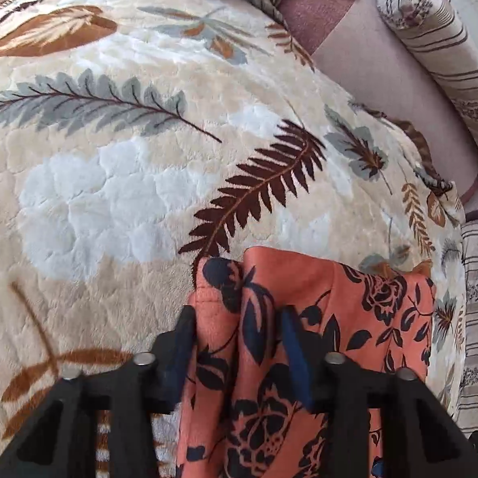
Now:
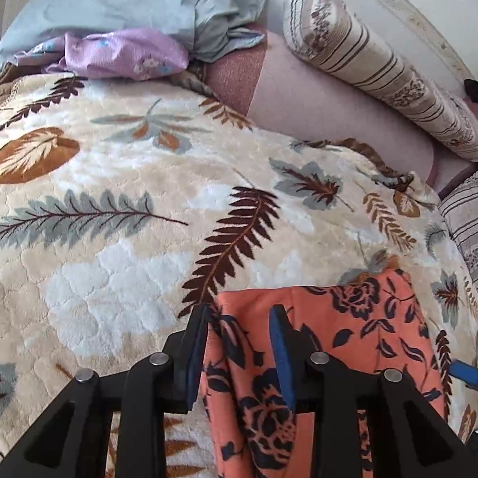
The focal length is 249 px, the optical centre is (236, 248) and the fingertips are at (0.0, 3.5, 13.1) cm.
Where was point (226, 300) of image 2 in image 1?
[259, 260]
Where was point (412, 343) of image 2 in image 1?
[411, 363]
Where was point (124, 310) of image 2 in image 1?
[112, 226]
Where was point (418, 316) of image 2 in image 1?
[428, 338]
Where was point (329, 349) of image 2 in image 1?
[344, 350]
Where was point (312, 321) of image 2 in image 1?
[341, 312]
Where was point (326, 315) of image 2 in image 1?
[353, 308]
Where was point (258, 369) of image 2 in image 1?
[269, 362]
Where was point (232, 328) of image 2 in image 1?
[262, 305]
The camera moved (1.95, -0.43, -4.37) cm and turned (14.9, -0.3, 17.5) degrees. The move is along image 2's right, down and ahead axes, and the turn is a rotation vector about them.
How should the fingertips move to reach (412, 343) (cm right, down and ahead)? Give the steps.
Match in image 1: (411, 363)
Lens distortion: too large to triangulate
Depth by eye ≈ 18.3 cm
Right of the camera ≈ 17.0 cm
Down from the camera ≈ 9.1 cm
From the fingertips = (right, down, depth) - fingertips = (17.0, 9.1, 18.3) - (0.0, 3.5, 13.1) = (17.0, 5.6, 5.2) cm
Would closing now pinch that exact spot? no
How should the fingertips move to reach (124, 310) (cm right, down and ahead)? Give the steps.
Match in image 1: (112, 226)
Lens distortion: too large to triangulate
Depth by eye ≈ 17.0 cm
Right of the camera ≈ -8.5 cm
Down from the camera ≈ 4.7 cm
From the fingertips = (right, down, depth) - fingertips = (-8.5, 4.7, 17.0) - (0.0, 3.5, 13.1) = (-8.5, 1.2, 3.9) cm
Would closing now pinch that exact spot? no
